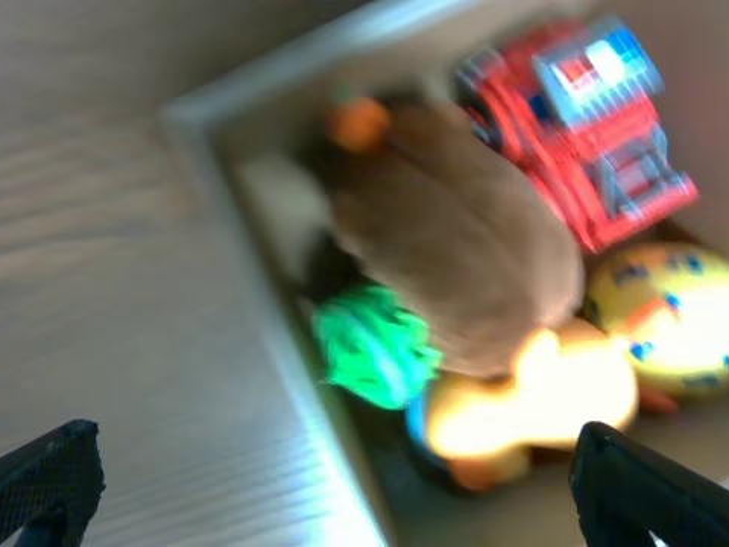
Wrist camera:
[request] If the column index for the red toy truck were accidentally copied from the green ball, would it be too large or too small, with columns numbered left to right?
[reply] too small
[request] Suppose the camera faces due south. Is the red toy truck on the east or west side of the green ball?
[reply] west
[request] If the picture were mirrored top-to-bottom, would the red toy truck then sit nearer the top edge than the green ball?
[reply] no
